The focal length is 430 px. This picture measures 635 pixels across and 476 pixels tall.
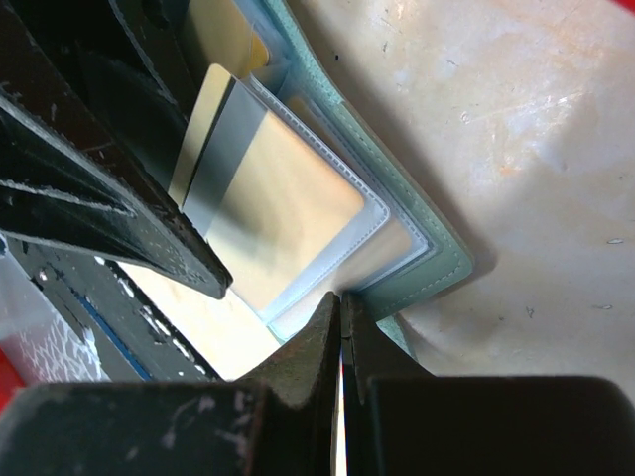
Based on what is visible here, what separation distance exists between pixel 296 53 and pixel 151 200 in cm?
5.8

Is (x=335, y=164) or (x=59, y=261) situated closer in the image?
(x=335, y=164)

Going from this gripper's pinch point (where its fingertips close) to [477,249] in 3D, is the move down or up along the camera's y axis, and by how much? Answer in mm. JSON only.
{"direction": "up", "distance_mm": 18}

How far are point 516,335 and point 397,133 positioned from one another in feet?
0.219

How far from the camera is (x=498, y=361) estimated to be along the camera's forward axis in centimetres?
12.3

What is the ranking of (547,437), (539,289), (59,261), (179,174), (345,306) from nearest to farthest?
1. (547,437)
2. (539,289)
3. (345,306)
4. (179,174)
5. (59,261)

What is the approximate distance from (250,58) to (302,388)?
9.9cm

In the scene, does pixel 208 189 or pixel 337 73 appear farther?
pixel 208 189

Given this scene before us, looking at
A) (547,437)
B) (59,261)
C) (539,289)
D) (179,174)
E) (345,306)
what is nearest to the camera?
(547,437)

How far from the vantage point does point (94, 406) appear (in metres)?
0.034

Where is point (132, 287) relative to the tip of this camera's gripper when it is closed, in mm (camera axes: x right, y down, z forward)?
(-126, 10, 134)

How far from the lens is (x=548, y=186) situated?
3.86 inches

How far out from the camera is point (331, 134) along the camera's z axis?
12.4 centimetres

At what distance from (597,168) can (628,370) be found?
52mm

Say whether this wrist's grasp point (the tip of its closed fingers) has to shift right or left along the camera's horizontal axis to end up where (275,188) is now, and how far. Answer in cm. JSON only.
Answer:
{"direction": "left", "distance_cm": 2.2}

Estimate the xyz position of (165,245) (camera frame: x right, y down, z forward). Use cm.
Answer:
(-4.5, 0.2, 13.1)

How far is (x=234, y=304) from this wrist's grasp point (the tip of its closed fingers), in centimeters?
7.9

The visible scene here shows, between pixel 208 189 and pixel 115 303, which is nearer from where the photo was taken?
pixel 208 189

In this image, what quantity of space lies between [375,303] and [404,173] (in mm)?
45

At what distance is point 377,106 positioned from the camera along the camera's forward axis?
122mm

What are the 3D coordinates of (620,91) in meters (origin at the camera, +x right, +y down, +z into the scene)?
(0.062, -0.030, 0.083)

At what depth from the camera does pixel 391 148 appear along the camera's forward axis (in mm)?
123

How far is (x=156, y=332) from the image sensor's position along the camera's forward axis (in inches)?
11.00

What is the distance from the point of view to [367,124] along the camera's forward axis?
0.126 metres

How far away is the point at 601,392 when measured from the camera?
0.105ft

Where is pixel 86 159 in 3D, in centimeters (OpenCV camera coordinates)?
(-5.8, -2.0, 11.4)
